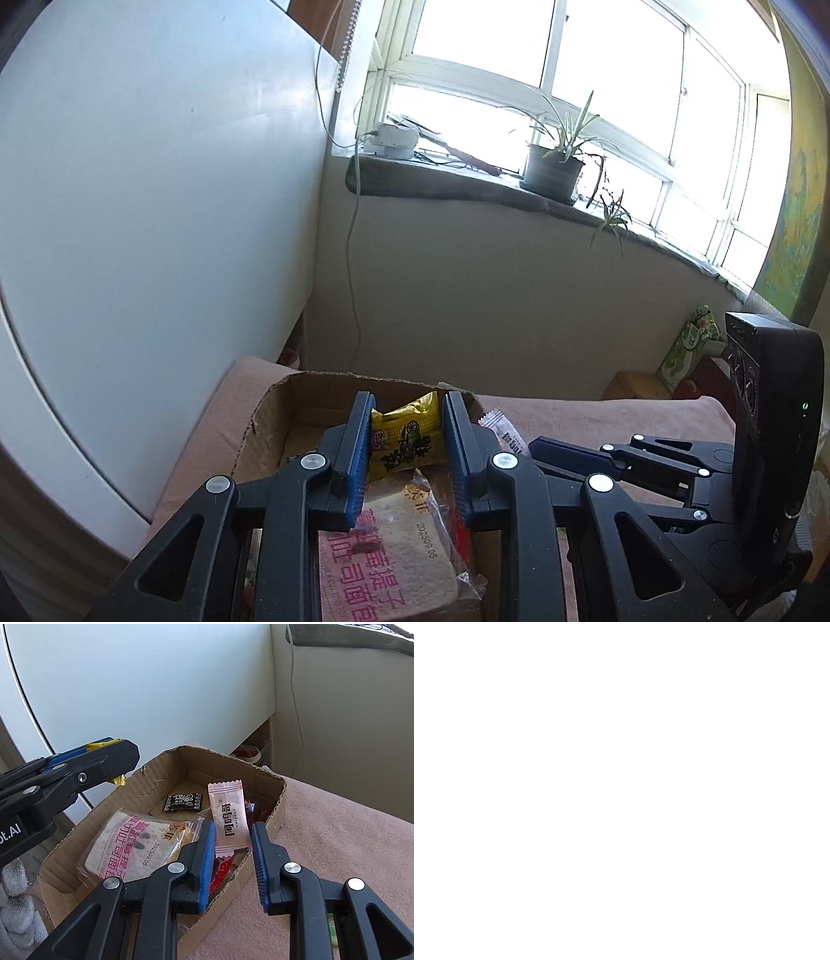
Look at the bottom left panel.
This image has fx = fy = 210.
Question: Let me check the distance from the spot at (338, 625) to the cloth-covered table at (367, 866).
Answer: approx. 55.8 cm

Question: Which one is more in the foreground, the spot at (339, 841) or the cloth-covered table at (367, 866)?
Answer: the cloth-covered table at (367, 866)

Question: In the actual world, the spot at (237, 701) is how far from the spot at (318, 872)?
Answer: approx. 44.5 cm

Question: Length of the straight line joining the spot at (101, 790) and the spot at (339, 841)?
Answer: approx. 34.1 cm

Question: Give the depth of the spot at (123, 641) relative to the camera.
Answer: approx. 23.6 cm

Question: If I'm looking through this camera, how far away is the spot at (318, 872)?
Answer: approx. 18.2 cm

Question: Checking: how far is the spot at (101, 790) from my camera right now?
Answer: approx. 31.5 cm

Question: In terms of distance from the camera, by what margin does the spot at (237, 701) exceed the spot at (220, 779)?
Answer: approx. 22.8 cm

